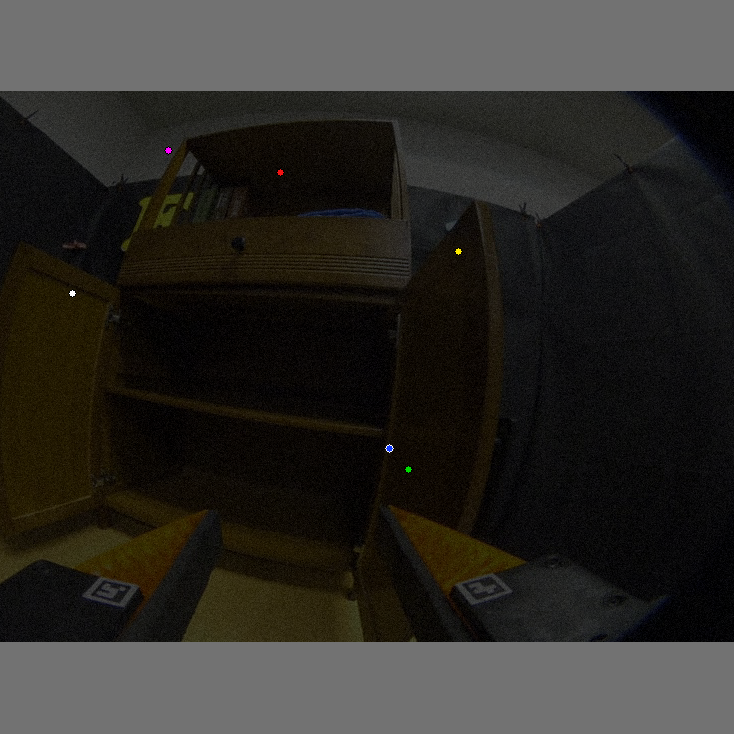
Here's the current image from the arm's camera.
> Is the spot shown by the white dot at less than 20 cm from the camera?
Nope.
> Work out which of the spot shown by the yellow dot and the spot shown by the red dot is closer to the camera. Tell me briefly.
Looks like the spot shown by the yellow dot.
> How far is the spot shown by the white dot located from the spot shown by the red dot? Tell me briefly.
Approximately 76.2 cm.
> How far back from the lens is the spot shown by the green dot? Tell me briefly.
Looks like 34.6 cm.
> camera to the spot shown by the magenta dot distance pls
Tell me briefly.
Depth: 139.2 cm.
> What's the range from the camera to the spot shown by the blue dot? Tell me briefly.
I'd estimate 45.9 cm.
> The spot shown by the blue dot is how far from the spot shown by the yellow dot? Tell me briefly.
I'd say 32.0 cm.
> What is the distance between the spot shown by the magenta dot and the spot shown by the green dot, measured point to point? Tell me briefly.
Somewhere around 244.0 cm.
